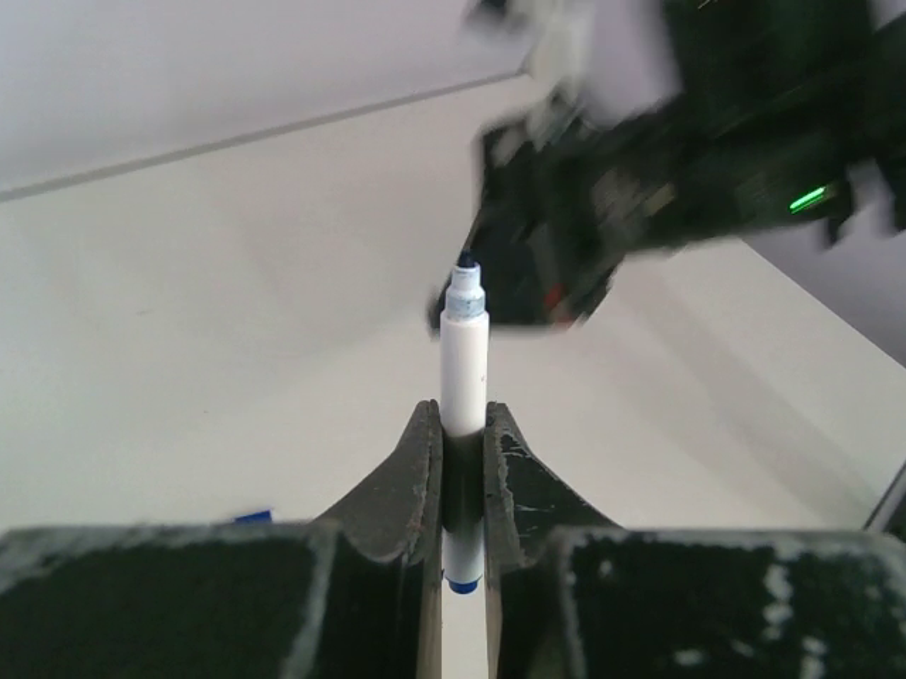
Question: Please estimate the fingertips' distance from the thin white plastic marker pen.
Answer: It's 4.4 cm.

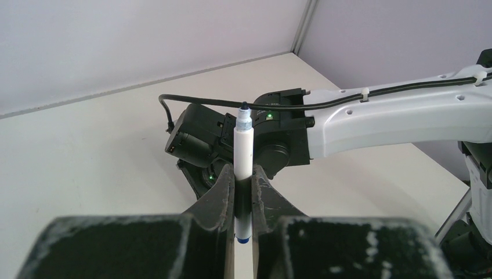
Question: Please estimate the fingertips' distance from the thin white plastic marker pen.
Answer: It's 4.4 cm.

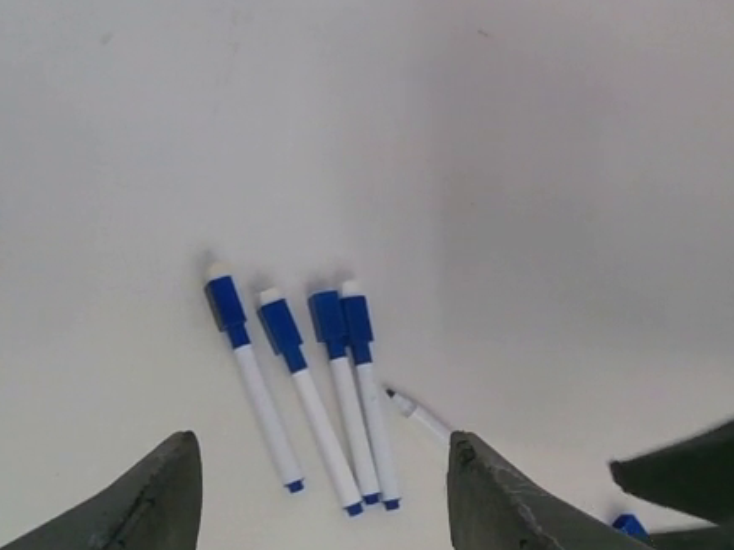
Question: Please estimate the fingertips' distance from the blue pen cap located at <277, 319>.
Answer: It's 19.7 cm.

